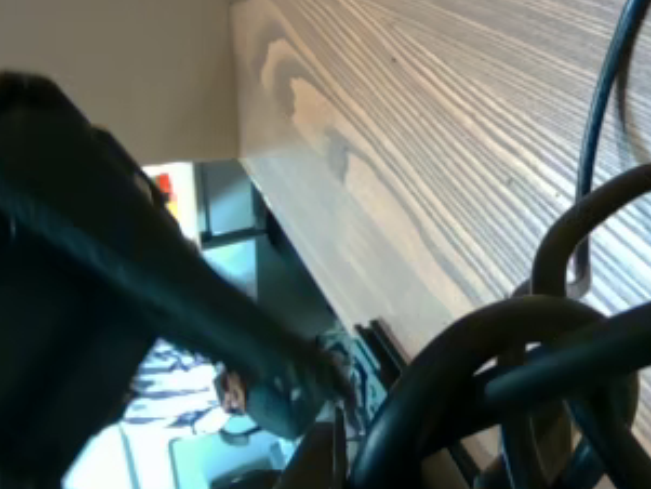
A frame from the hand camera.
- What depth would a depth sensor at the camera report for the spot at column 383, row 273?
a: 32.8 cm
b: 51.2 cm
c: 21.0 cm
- b
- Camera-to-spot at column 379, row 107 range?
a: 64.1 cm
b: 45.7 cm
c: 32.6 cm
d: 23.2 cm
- b
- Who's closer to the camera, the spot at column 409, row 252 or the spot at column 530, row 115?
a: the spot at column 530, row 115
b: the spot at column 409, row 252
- a
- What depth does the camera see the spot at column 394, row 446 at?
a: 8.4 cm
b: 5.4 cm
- a
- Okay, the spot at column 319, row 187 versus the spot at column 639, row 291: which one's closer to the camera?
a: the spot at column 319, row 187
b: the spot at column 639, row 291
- b
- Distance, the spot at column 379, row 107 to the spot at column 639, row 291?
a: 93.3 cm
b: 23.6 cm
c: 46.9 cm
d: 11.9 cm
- b
